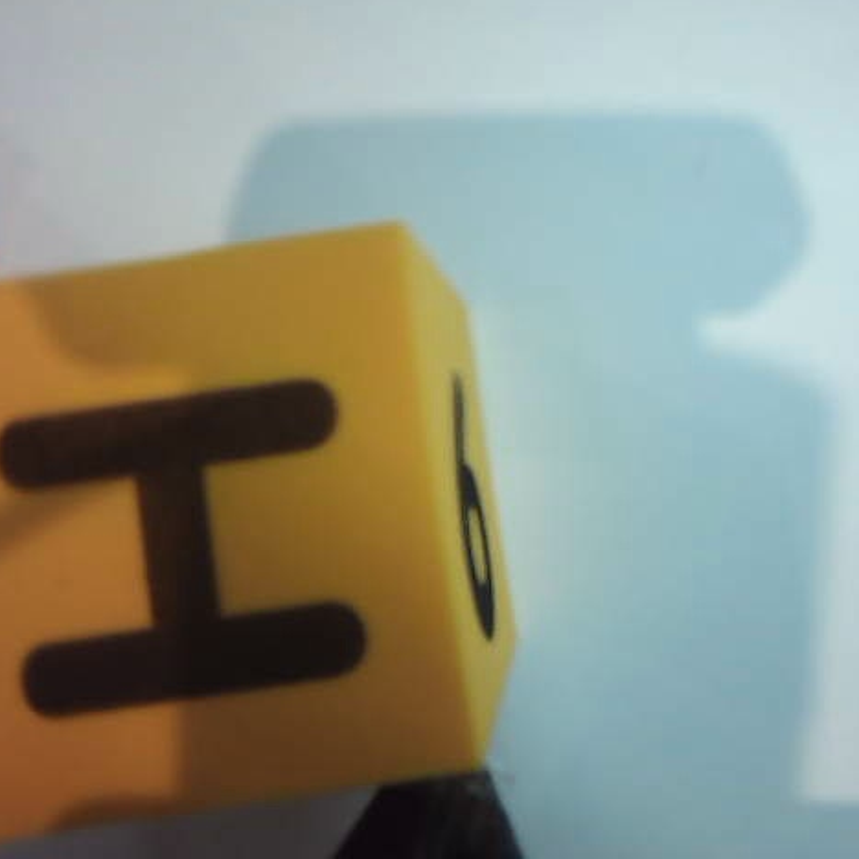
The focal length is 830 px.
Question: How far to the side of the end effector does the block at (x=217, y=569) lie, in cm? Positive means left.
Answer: 1.9

